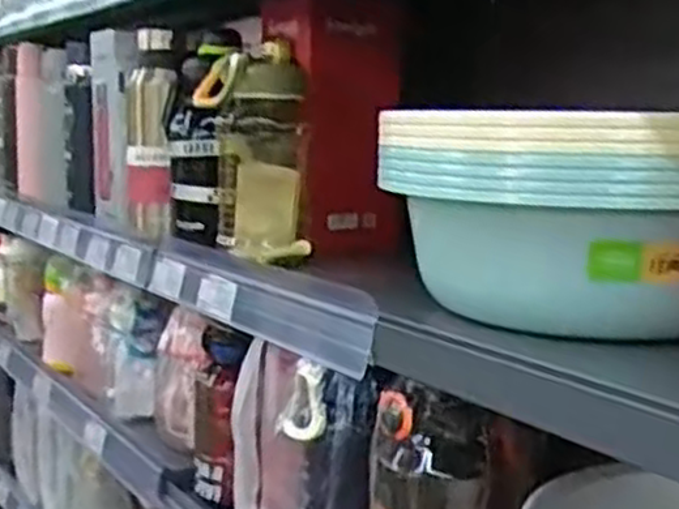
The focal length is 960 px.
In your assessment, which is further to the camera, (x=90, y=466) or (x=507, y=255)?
(x=90, y=466)

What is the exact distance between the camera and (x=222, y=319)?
875mm

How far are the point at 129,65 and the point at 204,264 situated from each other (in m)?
0.309

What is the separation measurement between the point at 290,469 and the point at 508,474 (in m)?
0.275

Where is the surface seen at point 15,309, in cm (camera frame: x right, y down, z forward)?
(-57.3, 9.8, 169.7)

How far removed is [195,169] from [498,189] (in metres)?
0.432

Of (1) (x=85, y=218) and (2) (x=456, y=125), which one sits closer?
(2) (x=456, y=125)

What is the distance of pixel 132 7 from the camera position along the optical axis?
1.068m

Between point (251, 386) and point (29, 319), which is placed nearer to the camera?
point (251, 386)

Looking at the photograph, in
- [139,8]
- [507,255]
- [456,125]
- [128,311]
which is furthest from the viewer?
[128,311]

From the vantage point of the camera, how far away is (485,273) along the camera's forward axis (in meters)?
0.724

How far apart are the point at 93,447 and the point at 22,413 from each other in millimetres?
367

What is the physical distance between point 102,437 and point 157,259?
1.275 feet

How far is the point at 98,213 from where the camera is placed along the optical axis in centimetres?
125.9

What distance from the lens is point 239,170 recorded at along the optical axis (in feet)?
2.919

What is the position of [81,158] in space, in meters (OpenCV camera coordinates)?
(-0.348, -0.130, 1.297)

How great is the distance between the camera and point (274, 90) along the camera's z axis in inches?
35.57

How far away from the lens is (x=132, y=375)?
121.1cm

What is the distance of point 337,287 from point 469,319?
0.224 m

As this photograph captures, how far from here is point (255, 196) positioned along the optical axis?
892mm

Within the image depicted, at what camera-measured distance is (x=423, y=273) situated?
0.712 m

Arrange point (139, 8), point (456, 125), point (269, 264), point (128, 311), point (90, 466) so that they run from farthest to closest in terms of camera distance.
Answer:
point (90, 466), point (128, 311), point (139, 8), point (269, 264), point (456, 125)

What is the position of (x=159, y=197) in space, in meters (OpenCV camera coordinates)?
(-0.202, -0.064, 1.080)
